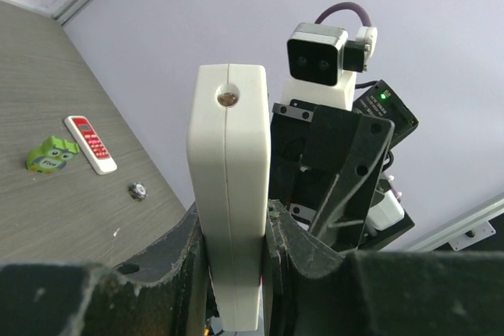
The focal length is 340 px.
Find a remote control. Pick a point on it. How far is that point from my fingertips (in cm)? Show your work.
Where the fingertips would meet: at (239, 202), depth ≈ 14.9 cm
Remote control: at (91, 145), depth ≈ 66.6 cm
Ahead = object depth - fingertip depth = 66.6 - 14.9 = 51.7 cm
Right of the fingertips ≈ -30.4 cm
Down from the fingertips ≈ -4.9 cm
Distance = √(ahead² + right² + down²) = √(51.7² + (-30.4)² + (-4.9)²) = 60.2 cm
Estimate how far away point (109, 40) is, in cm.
89.8
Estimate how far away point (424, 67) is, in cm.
77.8
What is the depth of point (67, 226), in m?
0.522
